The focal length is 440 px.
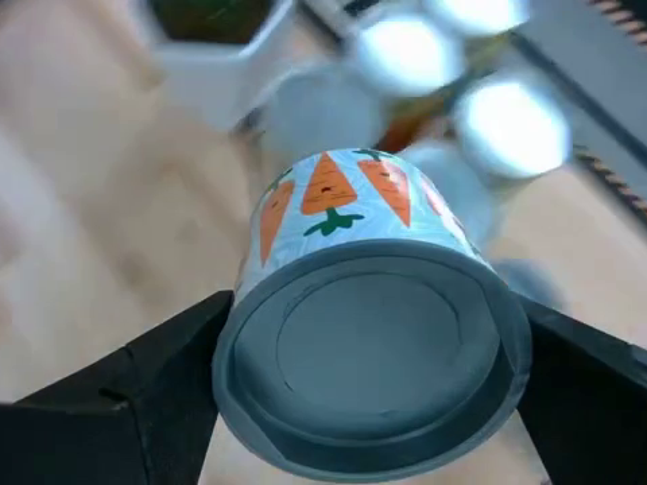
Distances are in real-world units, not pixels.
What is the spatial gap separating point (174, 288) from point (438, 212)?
39.7cm

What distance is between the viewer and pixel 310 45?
0.519 metres

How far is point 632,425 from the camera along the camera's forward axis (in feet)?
0.206

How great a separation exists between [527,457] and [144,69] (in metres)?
0.595

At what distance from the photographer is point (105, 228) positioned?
460 millimetres

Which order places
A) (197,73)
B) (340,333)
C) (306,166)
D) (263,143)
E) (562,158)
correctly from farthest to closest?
1. (263,143)
2. (197,73)
3. (562,158)
4. (306,166)
5. (340,333)

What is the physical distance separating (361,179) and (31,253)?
1.511 ft

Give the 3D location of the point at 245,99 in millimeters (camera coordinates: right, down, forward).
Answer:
(-78, -145, 444)

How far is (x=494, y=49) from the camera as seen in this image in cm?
28.7

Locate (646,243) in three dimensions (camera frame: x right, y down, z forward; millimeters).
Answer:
(258, 1, 342)

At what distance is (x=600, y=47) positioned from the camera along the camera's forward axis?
5.241 feet

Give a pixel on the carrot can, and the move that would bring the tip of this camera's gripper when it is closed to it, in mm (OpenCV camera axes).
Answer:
[368, 324], offset (-4, -1, -17)

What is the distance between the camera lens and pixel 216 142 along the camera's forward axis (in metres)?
0.498

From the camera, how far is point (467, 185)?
0.783ft

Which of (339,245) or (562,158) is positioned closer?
(339,245)

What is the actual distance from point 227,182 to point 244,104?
8.6 centimetres

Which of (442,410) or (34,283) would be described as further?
(34,283)

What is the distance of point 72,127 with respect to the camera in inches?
19.26
